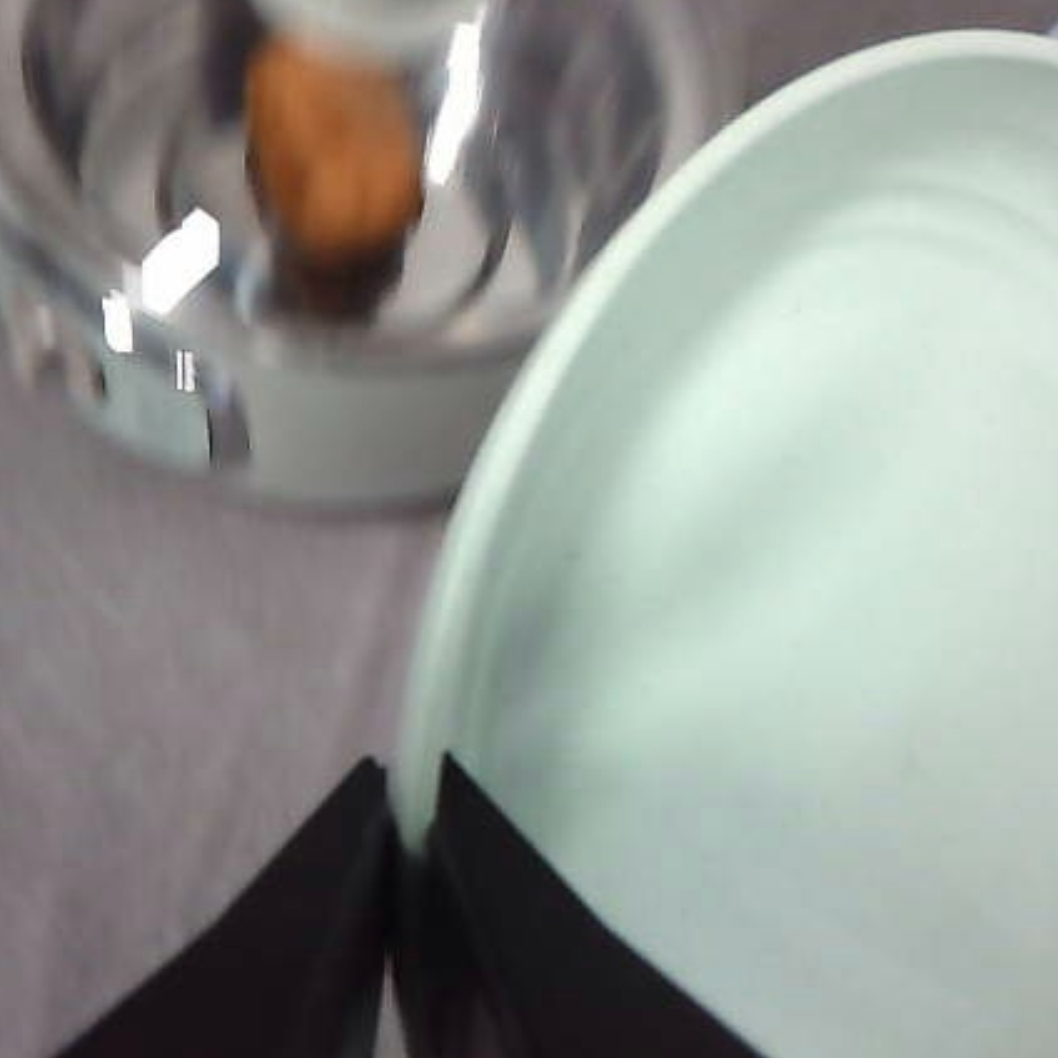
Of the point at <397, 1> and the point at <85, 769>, the point at <397, 1> is higher.
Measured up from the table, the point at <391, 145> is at 9.3 cm.
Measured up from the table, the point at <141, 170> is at 4.2 cm.
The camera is 40.5 cm above the table.
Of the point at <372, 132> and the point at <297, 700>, the point at <297, 700> is lower.
